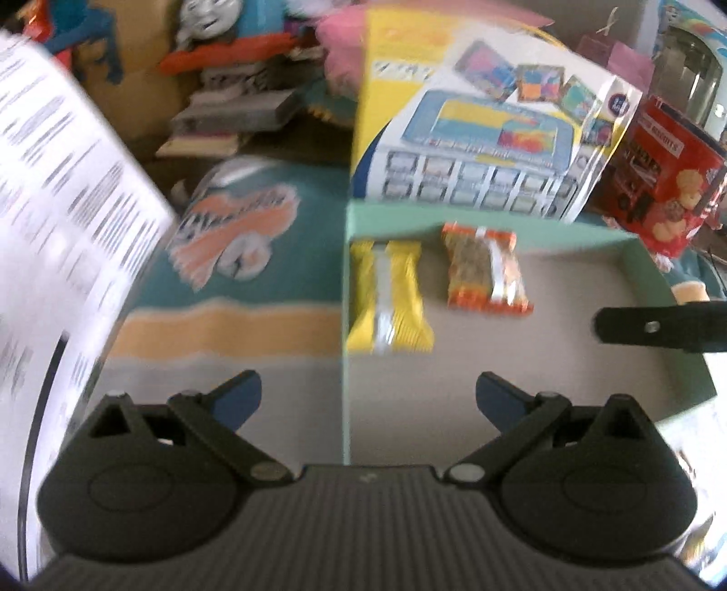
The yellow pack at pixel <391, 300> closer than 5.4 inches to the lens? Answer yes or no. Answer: no
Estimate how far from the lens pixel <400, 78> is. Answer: 10.4 inches
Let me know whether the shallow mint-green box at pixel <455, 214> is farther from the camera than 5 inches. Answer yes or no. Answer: yes
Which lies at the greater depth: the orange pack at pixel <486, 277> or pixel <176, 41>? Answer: pixel <176, 41>
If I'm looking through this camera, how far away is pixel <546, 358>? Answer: 10.7 inches
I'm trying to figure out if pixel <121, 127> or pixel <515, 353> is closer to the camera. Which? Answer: pixel <515, 353>
